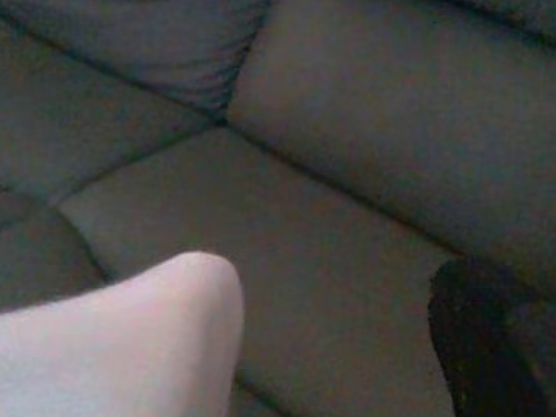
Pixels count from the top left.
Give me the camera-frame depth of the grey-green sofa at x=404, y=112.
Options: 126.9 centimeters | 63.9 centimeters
63.9 centimeters
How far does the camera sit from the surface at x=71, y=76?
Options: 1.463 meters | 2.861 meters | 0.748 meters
0.748 meters
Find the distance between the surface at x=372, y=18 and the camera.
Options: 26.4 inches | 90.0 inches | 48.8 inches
26.4 inches
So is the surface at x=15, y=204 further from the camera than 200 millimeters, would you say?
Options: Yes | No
Yes
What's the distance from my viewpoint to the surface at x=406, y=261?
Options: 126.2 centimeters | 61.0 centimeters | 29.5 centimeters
61.0 centimeters
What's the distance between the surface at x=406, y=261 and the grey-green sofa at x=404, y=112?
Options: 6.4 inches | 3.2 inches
6.4 inches
